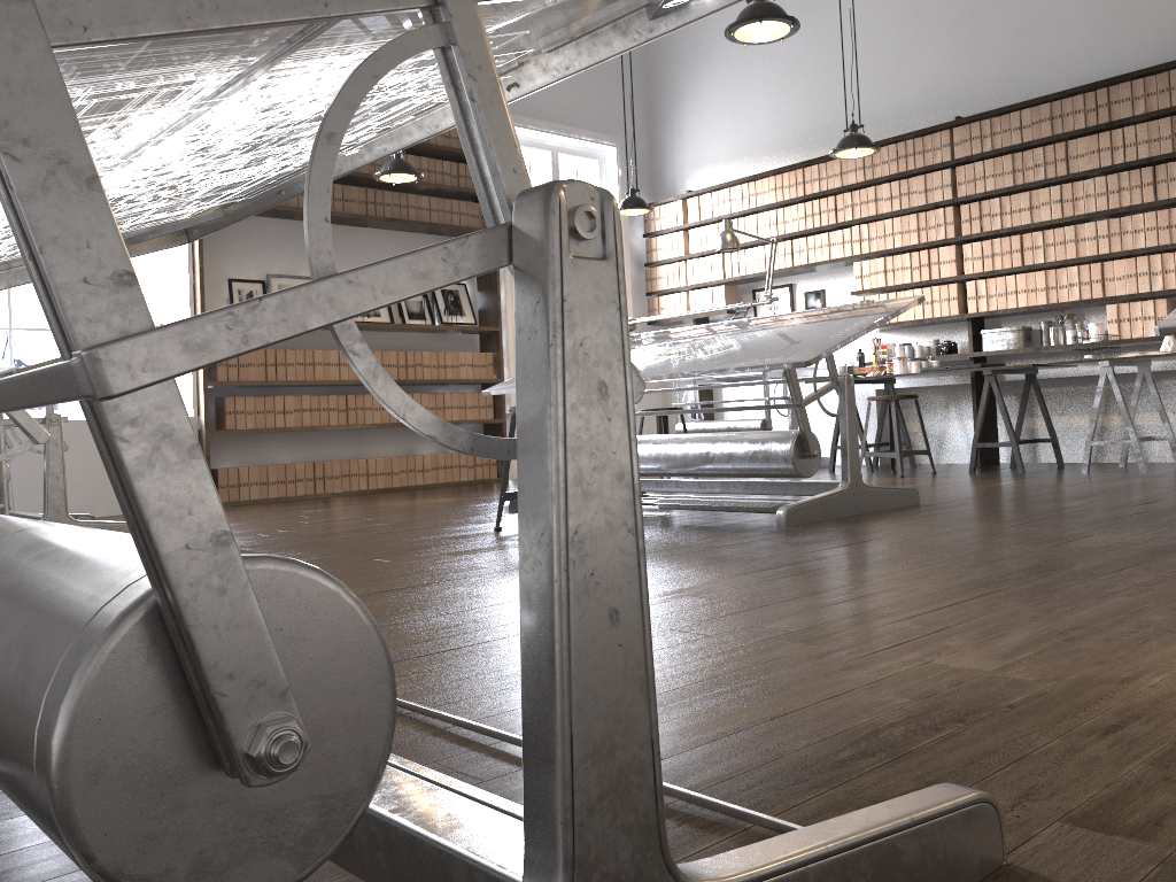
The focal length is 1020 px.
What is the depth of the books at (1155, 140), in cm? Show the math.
Edges: (1153, 120), (1155, 155)
Actual span ~ 21.7 cm
Span in pixels = sqrt((1155 - 1153)**2 + (155 - 120)**2) = 35 px
Distance = focal length * actual span / span in pixels = 1020 * 21.7 / 35 = 632.4 cm
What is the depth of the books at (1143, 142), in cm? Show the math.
Edges: (1141, 123), (1144, 158)
Actual span ~ 21.9 cm
Span in pixels = sqrt((1144 - 1141)**2 + (158 - 123)**2) = 35 px
Distance = focal length * actual span / span in pixels = 1020 * 21.9 / 35 = 638.2 cm
